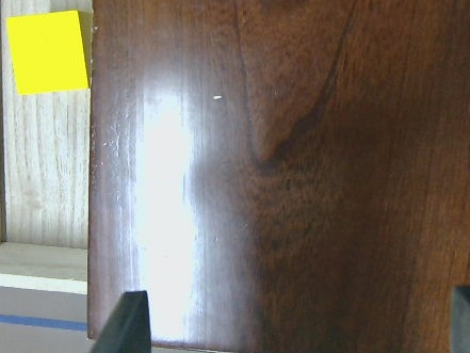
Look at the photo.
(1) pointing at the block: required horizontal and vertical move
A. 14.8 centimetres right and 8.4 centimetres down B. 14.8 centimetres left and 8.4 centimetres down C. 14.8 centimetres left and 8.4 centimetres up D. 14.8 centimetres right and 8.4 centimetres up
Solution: C
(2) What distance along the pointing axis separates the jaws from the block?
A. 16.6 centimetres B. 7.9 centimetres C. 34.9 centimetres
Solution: A
